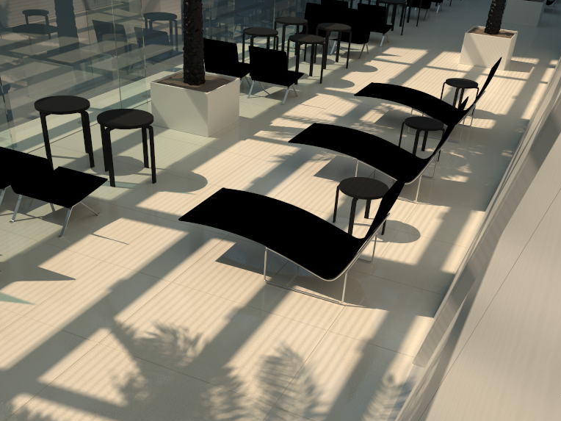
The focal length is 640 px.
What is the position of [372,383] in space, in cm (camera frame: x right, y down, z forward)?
(75, 138, 501)

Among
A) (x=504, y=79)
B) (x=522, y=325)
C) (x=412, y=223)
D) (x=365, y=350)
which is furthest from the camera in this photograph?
(x=504, y=79)

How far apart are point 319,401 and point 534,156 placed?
2298 millimetres

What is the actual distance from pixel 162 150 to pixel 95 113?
5.03 feet

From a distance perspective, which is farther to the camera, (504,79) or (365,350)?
(504,79)

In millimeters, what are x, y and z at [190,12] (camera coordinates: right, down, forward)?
(-1289, -2769, 9834)

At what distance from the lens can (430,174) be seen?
9167mm

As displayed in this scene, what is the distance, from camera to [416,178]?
8.13 meters

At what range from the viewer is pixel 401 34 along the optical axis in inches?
700

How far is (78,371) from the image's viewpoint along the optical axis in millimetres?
4944

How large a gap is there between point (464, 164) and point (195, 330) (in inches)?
220

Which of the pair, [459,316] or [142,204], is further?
[142,204]

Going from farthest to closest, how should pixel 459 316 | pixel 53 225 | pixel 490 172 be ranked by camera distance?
pixel 490 172 → pixel 53 225 → pixel 459 316

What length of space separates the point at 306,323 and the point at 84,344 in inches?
76.4

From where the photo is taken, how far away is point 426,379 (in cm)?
233

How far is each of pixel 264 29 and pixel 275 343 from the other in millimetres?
9266

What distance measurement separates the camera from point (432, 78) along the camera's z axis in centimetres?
1398

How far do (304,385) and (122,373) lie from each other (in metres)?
1.46

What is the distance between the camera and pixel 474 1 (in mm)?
23730

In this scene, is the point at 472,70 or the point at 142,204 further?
the point at 472,70

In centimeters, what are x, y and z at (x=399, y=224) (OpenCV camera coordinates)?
(140, 17, 768)

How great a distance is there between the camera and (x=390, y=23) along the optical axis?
1915 cm

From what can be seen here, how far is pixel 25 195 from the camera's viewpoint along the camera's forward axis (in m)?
7.10
